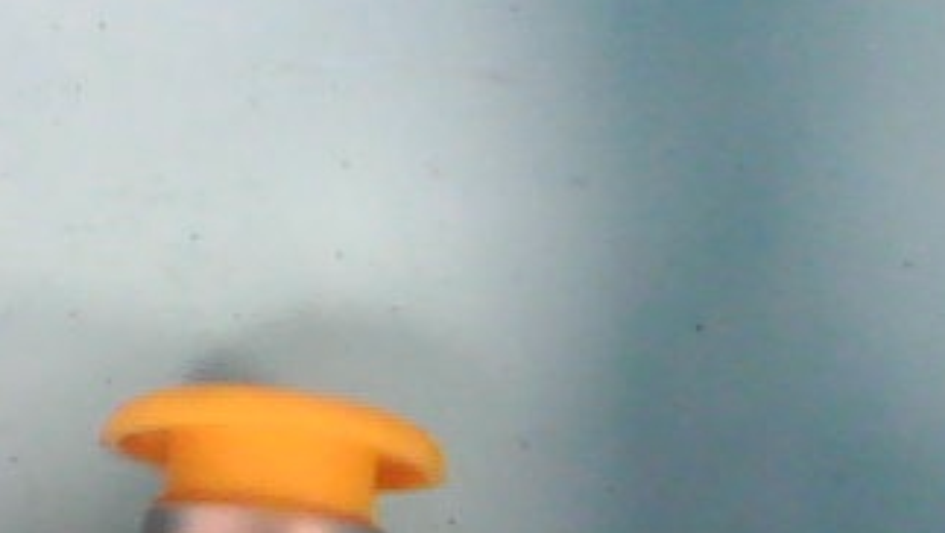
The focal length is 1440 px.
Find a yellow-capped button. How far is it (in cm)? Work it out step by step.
Location: (238, 443)
Opposite edges: (103, 433), (444, 467)
Span in pixels = sqrt((444 - 103)^2 + (467 - 433)^2) = 343 px
Physical span: about 3.9 cm
Distance from the camera = focal length * physical span / span in pixels = 1440 * 3.9 / 343 = 16.4 cm
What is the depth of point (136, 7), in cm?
21.1
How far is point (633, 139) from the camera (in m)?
0.205
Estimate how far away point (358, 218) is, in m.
0.204
